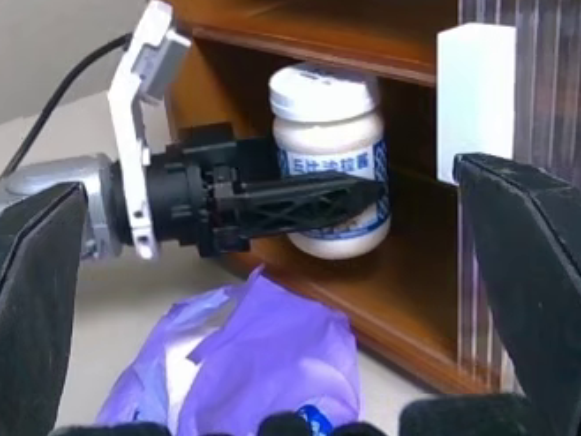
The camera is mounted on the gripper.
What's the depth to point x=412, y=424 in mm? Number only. 66
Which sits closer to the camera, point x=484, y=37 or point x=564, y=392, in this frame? point x=564, y=392
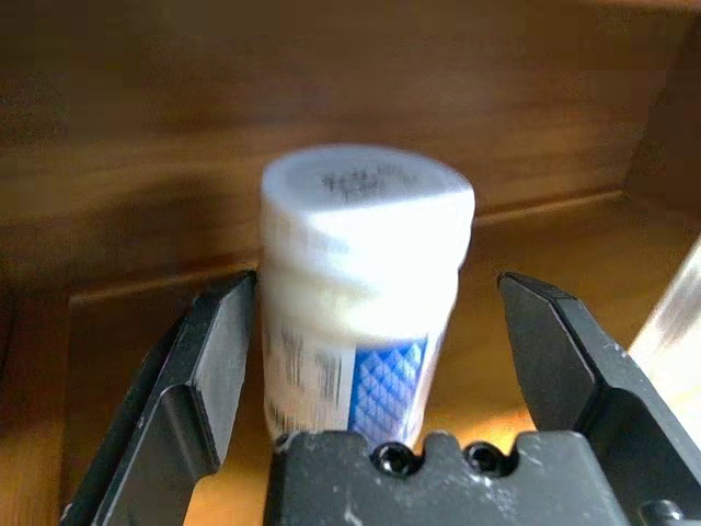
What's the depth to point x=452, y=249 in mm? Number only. 107
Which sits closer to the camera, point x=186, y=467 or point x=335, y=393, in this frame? point x=186, y=467
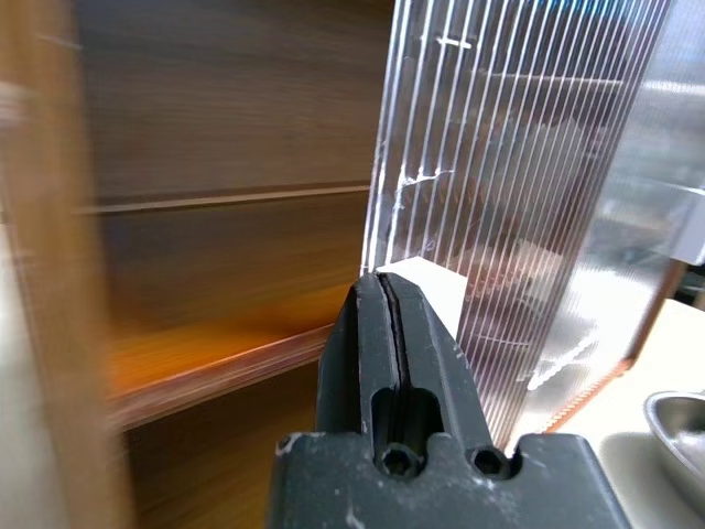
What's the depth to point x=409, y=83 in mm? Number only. 113
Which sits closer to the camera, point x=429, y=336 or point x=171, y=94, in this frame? point x=429, y=336
